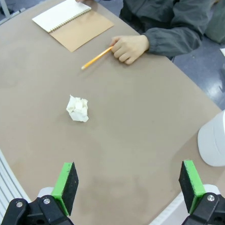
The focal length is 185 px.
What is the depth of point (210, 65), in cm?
181.4
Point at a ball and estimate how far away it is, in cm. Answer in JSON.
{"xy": [78, 109], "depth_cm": 44.7}
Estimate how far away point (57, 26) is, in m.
0.592
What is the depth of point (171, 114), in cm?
52.2
